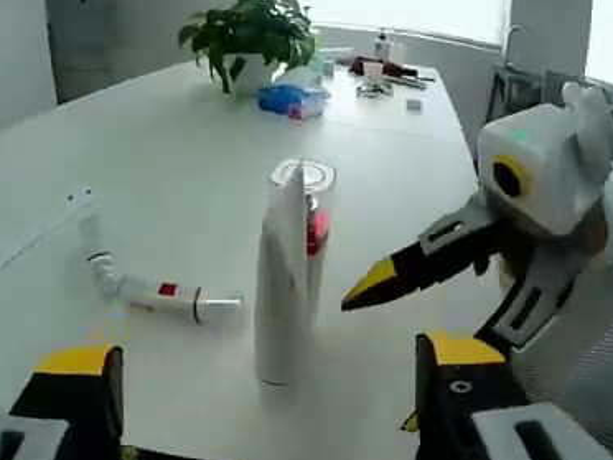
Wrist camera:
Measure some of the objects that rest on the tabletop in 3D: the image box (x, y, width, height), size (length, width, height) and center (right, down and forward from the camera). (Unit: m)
white tube: [254, 226, 44, 160]; [0.025, 0.007, 0.163]; [-0.018, 0.076, 0.207] m

